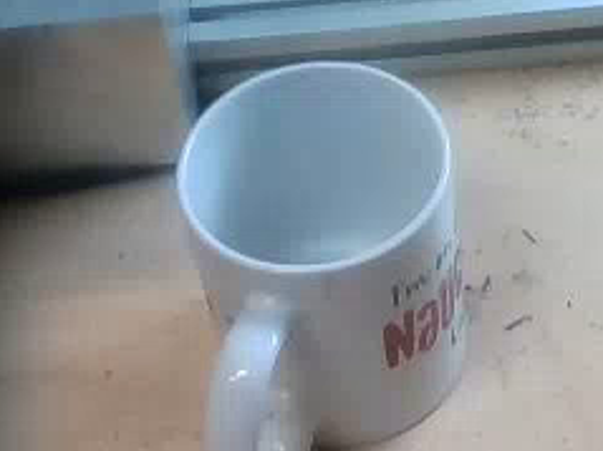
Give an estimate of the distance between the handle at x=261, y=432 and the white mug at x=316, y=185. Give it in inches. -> approx. 3.7 inches
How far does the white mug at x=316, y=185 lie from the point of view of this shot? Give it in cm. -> approx. 49.7 centimeters
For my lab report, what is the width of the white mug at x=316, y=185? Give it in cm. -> approx. 7.6 centimeters
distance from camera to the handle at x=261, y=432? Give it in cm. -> approx. 42.7 centimeters
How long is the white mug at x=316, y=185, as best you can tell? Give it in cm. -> approx. 11.8 centimeters
